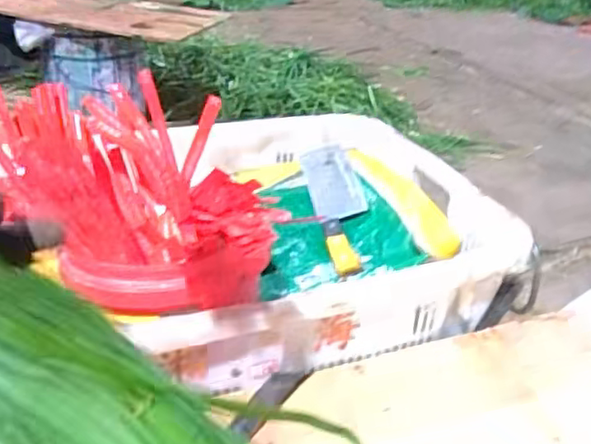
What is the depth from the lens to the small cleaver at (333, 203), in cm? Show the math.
Edges: (318, 147), (359, 272)
Actual span parallel to the image plane ≈ 17.5 cm
Span in the image = √((359 − 318)² + (272 − 147)²) = 132 px
Focal length ≈ 660 px
Distance from the camera = focal length × actual span / span in the image = 660 × 17.5 / 132 = 87.5 cm
